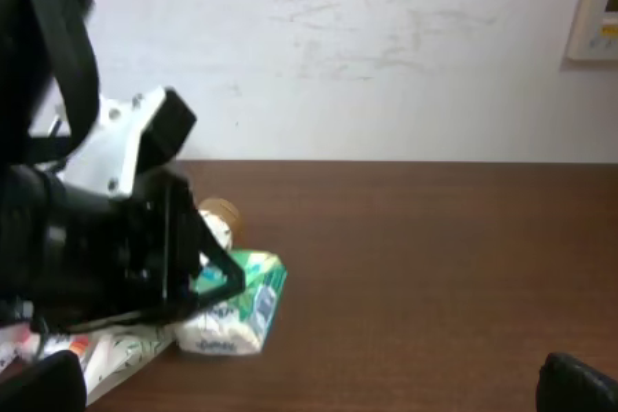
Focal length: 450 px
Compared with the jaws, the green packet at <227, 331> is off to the left.
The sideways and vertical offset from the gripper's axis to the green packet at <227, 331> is 5.3 cm left and 12.6 cm down.
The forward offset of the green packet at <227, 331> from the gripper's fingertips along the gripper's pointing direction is 16.8 cm.
